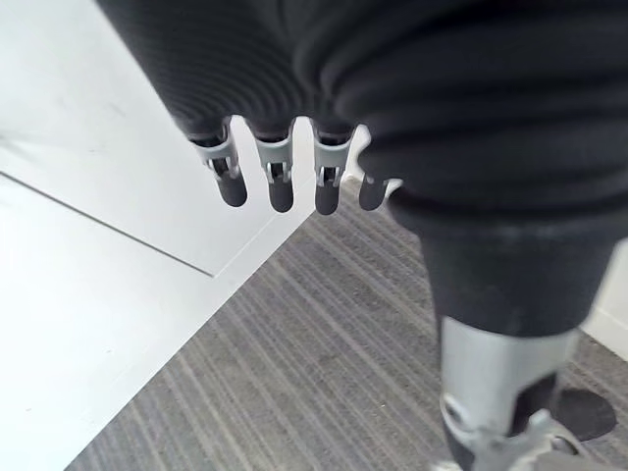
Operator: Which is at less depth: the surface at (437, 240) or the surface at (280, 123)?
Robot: The nearer one is the surface at (437, 240).
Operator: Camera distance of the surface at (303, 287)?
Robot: It's about 655 mm away.
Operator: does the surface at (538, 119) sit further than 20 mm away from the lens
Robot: yes
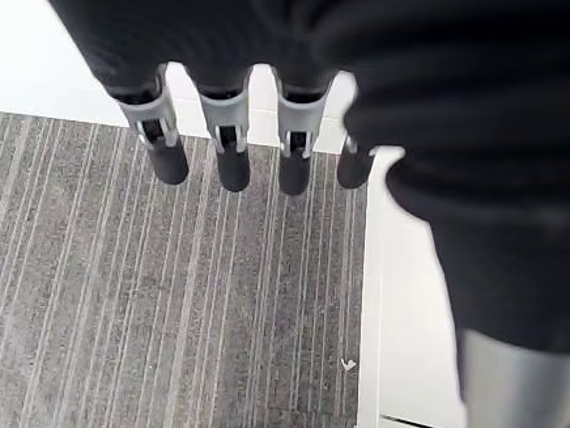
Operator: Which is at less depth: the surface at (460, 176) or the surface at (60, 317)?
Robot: The nearer one is the surface at (460, 176).
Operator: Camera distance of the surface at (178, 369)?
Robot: It's about 578 mm away.
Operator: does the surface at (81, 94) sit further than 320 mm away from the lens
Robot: yes
